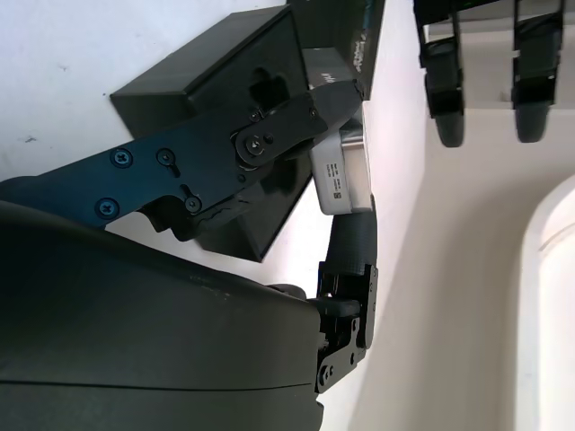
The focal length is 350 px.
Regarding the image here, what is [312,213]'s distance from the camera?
0.313 metres

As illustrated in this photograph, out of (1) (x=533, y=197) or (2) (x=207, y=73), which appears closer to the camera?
(2) (x=207, y=73)

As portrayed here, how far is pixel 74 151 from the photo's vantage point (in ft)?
0.387

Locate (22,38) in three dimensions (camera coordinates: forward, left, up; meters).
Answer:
(0.101, 0.078, 0.051)

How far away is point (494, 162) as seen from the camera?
42.00 inches

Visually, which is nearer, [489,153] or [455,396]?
[455,396]

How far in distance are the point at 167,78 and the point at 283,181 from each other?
0.072 metres

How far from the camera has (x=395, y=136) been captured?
1.921 feet

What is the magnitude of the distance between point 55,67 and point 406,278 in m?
0.883

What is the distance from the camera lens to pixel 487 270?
34.01 inches

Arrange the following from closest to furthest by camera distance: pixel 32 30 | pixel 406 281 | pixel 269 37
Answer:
pixel 32 30 < pixel 269 37 < pixel 406 281

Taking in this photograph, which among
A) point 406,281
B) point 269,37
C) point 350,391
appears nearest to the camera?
point 269,37

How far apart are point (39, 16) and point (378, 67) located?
40.1 cm

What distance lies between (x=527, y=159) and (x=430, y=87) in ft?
3.232

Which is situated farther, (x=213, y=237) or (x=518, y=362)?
(x=518, y=362)

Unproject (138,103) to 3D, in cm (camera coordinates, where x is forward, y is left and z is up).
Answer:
(12.3, 5.5, 3.9)

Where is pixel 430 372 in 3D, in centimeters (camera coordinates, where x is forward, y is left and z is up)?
(73.1, -28.3, -32.5)

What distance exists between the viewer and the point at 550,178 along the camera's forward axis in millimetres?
988

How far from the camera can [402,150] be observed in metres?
0.653

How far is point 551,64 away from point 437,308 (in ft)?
2.267

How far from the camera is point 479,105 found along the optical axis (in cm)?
124.1

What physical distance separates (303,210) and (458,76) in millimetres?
152

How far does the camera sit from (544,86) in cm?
24.7
